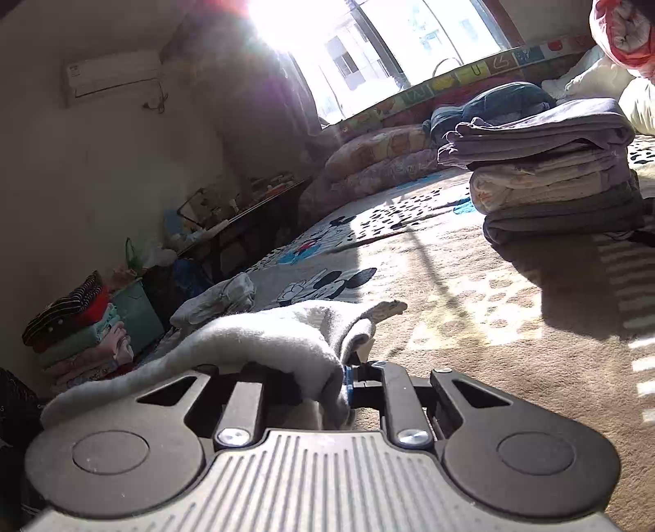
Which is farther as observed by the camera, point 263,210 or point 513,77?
point 263,210

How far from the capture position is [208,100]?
201.2cm

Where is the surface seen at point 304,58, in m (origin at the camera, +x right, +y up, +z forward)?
(-0.119, 1.388, 1.585)

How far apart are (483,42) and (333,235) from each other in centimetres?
140.5

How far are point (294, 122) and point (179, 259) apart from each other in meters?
1.04

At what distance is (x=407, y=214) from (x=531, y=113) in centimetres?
71.5

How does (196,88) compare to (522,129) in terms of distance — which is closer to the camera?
(522,129)

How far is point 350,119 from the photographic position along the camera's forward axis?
160.0 centimetres

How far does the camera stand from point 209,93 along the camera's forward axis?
1.97 metres

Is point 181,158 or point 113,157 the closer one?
point 113,157

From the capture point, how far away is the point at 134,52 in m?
1.65

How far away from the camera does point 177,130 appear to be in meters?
1.96

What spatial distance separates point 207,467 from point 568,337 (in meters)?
0.27

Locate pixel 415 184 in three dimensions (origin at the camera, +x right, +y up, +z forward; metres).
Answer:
(0.343, 0.346, 1.073)

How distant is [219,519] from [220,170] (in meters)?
2.43

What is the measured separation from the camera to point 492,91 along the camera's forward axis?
2.987 ft

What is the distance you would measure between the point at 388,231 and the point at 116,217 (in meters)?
1.72

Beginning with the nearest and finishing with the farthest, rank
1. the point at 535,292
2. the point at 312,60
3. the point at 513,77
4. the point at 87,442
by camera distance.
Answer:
the point at 87,442 → the point at 535,292 → the point at 513,77 → the point at 312,60

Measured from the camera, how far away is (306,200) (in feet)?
5.42

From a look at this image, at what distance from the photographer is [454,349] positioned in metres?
0.26

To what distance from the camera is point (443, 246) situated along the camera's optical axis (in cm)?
46.1

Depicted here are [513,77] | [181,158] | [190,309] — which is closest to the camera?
[190,309]

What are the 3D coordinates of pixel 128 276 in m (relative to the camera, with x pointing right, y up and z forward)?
(-0.981, 0.004, 1.318)
